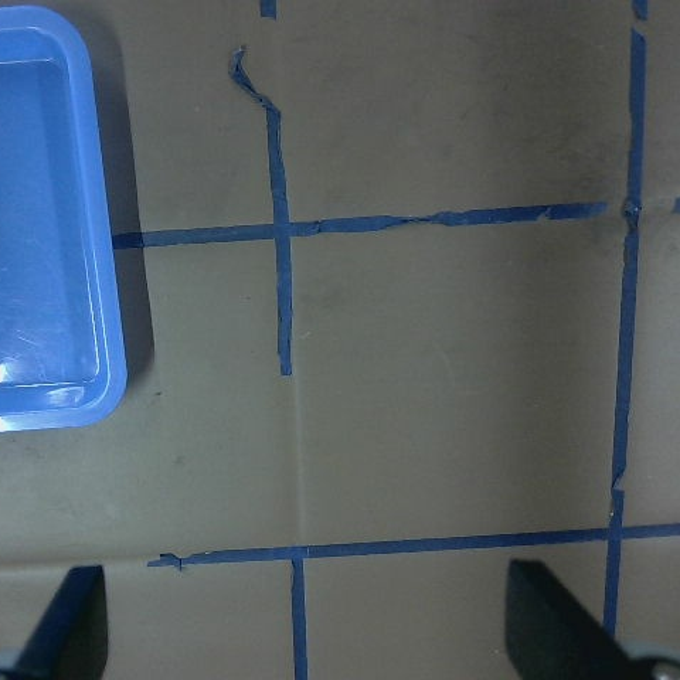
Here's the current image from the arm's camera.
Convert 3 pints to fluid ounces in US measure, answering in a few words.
48 US fluid ounces
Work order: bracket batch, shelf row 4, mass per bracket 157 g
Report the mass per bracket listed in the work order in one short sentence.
The mass per bracket is listed as 157 g.
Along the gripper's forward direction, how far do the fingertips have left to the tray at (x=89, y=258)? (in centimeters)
~28.6 centimeters
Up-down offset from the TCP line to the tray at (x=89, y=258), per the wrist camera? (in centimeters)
8.6 centimeters up
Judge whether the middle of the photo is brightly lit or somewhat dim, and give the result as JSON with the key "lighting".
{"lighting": "somewhat dim"}
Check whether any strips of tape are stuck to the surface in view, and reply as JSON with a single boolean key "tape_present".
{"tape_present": true}
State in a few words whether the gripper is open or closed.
Open
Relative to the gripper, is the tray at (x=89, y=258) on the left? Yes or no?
Yes
